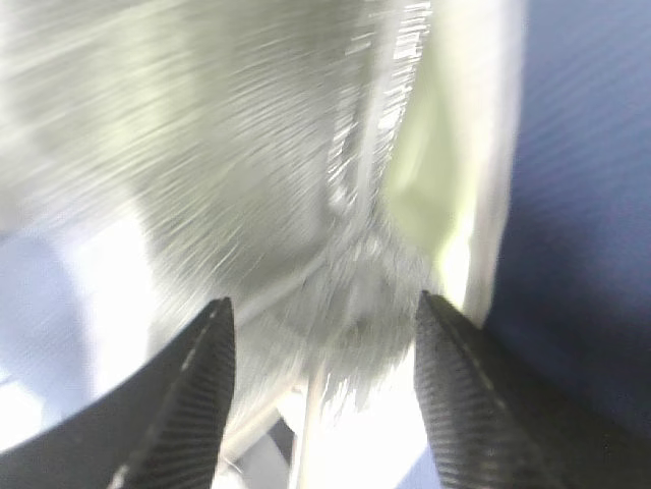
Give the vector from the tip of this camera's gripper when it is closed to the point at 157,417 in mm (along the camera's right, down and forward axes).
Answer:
(-23, 2, -49)

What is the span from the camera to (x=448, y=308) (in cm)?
10.7

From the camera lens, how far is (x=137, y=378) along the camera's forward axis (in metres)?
0.083

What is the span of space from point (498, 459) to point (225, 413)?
0.203 ft

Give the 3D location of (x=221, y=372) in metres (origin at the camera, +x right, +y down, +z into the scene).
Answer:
(-0.023, 0.031, 0.106)

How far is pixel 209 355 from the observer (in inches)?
3.80

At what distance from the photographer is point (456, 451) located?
9.2 centimetres

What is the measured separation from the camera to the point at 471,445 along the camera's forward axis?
0.083m

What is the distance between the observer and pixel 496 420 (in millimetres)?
72

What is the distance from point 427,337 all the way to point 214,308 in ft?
0.154

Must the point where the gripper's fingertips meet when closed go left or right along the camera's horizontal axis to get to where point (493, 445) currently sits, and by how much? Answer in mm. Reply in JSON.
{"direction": "right", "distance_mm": 25}

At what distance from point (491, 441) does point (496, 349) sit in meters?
0.022

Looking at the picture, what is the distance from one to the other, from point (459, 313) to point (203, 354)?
0.172 feet

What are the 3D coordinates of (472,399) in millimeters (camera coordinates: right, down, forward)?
(24, 29, 82)

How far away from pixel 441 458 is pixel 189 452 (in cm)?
5.0

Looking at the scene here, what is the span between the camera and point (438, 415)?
0.332 ft

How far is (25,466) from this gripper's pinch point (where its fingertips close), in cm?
7.1

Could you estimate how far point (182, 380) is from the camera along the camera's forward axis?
83mm

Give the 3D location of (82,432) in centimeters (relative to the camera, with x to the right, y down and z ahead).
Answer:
(-3.3, 2.8, 6.8)

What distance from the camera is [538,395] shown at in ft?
0.253
